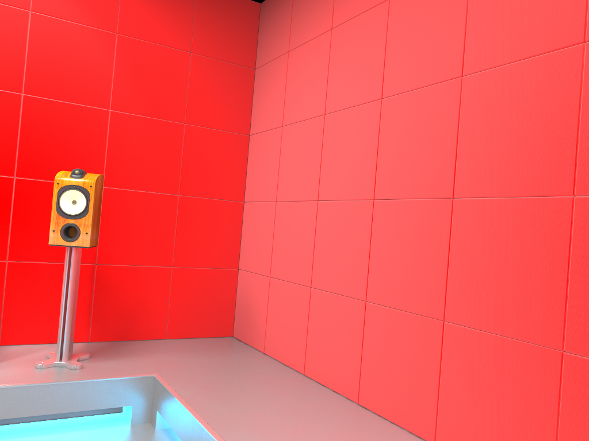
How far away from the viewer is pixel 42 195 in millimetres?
3101

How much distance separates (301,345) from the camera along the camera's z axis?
295cm

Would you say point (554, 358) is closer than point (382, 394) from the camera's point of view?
Yes

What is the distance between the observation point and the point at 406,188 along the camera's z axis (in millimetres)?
2305

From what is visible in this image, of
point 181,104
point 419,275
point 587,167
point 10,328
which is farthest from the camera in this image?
point 181,104

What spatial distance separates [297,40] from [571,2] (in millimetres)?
1886

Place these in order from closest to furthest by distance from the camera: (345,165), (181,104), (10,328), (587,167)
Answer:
(587,167) < (345,165) < (10,328) < (181,104)

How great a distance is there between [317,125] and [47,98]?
165 cm

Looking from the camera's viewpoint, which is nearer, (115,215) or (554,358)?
(554,358)

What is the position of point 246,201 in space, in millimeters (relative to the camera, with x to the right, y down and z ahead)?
(-354, -138, 3756)

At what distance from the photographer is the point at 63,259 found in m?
3.17

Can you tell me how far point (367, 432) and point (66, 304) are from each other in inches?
67.5

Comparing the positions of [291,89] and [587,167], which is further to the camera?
[291,89]

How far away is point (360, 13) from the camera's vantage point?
2.72 m

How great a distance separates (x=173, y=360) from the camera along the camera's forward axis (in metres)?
3.00

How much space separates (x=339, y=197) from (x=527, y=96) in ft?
3.76

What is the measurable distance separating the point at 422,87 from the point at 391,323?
3.52 feet

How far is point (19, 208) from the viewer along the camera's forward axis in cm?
304

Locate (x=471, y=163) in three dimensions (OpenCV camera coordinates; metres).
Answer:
(0.70, -0.22, 2.00)

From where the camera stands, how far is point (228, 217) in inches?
147

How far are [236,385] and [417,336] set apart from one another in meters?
1.01

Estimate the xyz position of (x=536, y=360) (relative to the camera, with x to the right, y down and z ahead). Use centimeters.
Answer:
(81, 47, 170)

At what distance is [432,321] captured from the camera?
2.11 m
